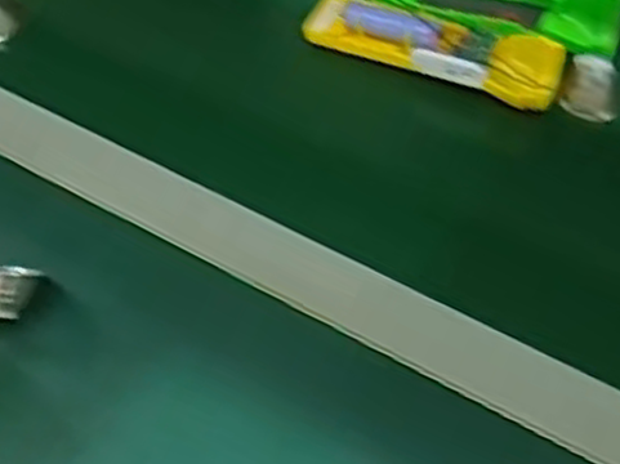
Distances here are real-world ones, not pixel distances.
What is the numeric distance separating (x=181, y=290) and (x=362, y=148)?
2.009 ft

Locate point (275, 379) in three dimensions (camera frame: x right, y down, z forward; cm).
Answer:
(-1.8, 7.7, 49.3)

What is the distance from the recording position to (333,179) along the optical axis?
1.123 metres

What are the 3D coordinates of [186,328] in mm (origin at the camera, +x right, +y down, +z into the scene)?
(-66, 51, 508)

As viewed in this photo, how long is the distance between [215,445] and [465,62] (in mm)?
281

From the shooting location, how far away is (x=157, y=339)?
1.670 feet

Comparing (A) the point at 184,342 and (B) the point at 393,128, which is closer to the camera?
(A) the point at 184,342

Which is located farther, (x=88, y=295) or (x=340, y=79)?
(x=340, y=79)

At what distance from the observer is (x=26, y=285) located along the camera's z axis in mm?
514

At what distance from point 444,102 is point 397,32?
465mm

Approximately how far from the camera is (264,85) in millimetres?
1068

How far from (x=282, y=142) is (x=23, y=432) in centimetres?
64.3

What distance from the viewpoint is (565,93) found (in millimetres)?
603

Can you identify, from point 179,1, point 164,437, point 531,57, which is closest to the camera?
point 164,437

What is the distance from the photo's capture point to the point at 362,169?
3.651ft

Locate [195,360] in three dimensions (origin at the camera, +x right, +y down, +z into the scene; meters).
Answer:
(-0.061, 0.068, 0.504)

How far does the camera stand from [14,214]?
0.533m

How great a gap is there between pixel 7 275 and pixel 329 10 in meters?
0.273

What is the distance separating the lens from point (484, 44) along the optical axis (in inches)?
23.36

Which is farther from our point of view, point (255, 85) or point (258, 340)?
point (255, 85)

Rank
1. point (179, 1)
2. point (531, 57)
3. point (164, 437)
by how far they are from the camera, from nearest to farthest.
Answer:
point (164, 437), point (531, 57), point (179, 1)

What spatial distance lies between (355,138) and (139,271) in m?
0.605

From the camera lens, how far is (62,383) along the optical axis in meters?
0.509
